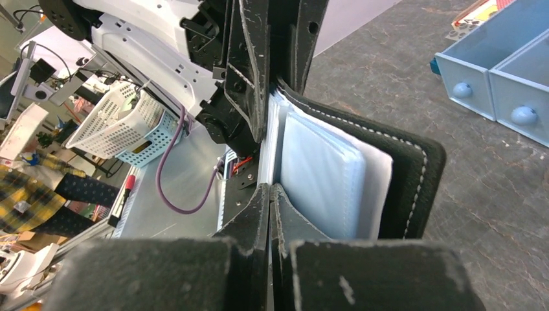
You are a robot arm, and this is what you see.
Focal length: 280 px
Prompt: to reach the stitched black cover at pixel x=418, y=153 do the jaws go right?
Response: Yes.

